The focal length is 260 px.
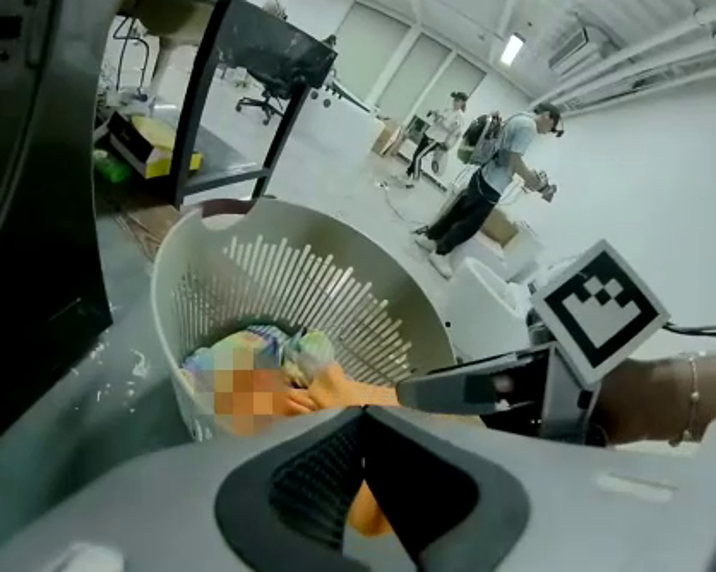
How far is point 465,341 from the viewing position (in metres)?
1.399

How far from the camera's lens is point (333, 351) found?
0.489 metres

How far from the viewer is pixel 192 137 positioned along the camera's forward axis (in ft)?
1.772

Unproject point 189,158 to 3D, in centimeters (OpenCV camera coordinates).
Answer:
(-45.2, -33.9, 57.9)

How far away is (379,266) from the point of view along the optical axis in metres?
0.410

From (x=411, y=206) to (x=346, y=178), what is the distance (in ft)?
3.058

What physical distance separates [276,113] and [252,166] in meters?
2.344

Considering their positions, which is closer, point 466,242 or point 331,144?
point 466,242

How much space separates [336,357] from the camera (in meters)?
0.495

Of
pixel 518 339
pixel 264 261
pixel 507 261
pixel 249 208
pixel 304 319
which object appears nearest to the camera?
pixel 249 208

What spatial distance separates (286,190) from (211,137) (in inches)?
32.10

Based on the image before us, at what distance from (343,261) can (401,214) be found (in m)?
2.340

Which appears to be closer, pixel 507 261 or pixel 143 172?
pixel 143 172

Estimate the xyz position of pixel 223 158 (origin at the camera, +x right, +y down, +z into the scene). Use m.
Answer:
(-0.498, -0.470, 0.836)

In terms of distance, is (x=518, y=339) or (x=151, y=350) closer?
(x=151, y=350)

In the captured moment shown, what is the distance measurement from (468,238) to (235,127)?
2.288 meters

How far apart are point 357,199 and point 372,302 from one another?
200.3cm

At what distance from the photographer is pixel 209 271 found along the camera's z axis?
1.082 ft

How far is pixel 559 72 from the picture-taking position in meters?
2.336

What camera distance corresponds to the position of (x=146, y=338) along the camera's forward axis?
39.5 cm

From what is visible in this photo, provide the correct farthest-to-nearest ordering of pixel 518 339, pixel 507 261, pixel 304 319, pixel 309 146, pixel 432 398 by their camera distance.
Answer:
pixel 309 146, pixel 507 261, pixel 518 339, pixel 304 319, pixel 432 398

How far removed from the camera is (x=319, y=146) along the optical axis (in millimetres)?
2775

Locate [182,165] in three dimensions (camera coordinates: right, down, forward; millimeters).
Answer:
(-467, -319, 574)
